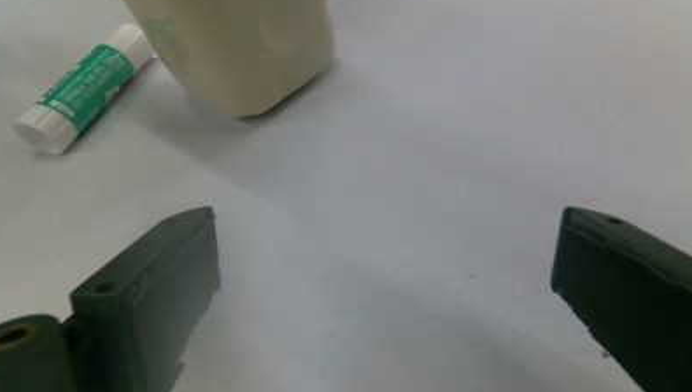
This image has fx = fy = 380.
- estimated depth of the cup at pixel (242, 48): 17.2 cm
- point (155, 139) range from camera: 21.1 cm
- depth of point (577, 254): 8.4 cm
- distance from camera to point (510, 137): 17.5 cm
